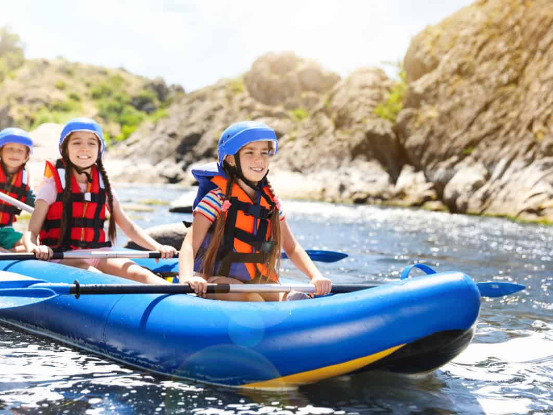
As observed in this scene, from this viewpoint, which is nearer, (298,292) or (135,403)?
(135,403)

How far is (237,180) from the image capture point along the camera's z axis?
3327 millimetres

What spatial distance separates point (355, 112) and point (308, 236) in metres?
22.8

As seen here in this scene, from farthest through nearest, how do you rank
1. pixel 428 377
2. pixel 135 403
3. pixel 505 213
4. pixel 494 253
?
pixel 505 213 → pixel 494 253 → pixel 428 377 → pixel 135 403

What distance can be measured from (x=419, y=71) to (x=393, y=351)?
95.6 ft

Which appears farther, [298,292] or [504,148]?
[504,148]

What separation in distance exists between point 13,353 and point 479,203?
17.8 m

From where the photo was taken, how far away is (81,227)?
13.6 ft

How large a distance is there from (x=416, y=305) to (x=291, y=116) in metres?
42.1

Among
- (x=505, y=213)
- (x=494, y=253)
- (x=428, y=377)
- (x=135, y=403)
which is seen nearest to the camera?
(x=135, y=403)

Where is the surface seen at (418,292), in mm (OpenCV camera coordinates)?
(613, 368, 2568)

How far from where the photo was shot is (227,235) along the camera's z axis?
129 inches

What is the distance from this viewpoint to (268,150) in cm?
331

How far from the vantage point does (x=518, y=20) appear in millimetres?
24082

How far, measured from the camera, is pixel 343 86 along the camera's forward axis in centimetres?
3630

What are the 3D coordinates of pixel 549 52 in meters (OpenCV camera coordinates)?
(9.76, -5.56, 21.24)

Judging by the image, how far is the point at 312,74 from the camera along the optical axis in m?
47.1

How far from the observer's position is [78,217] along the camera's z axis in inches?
163

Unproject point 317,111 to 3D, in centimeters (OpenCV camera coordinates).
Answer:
(257, -599, 3735)

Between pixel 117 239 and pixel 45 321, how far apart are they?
5.58 meters

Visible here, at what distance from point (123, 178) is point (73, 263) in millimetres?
36978

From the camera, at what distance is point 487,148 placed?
70.7ft

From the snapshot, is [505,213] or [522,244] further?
[505,213]
